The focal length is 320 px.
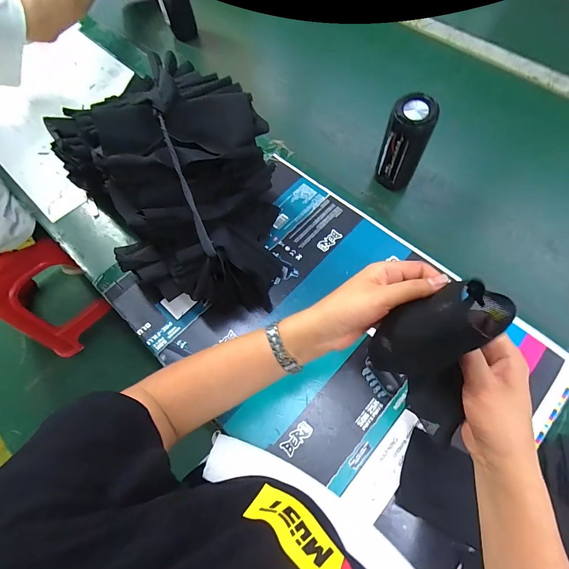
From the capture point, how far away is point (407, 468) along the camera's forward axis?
0.372 meters

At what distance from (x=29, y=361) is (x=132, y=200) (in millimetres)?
1030

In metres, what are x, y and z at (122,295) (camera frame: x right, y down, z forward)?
(-0.238, 0.016, 0.470)

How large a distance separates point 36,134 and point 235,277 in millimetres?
511

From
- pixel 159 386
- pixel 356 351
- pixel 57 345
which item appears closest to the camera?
pixel 159 386

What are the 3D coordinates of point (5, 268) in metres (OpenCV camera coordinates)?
(-0.692, -0.041, 0.792)

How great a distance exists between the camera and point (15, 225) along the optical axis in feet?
2.379

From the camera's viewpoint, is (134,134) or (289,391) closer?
(134,134)

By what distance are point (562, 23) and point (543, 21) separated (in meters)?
0.042

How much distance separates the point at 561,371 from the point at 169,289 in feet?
1.698

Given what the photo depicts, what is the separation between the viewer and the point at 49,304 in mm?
1226

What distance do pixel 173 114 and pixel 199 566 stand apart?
15.19 inches

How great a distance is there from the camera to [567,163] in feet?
1.812

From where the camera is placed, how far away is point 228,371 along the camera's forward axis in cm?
32.2

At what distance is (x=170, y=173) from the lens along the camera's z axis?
339 millimetres

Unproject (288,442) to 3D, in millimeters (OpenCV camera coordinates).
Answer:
(4, 191, 387)

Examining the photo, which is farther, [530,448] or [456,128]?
[456,128]

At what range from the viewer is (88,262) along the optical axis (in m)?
0.497

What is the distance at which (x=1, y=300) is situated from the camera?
2.710 feet

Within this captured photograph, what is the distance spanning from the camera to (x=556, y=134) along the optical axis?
54.7 centimetres

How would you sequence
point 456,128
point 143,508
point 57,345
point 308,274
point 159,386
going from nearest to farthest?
point 143,508, point 159,386, point 308,274, point 456,128, point 57,345

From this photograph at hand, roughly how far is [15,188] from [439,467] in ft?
2.523

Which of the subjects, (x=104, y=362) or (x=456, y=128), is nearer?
(x=456, y=128)
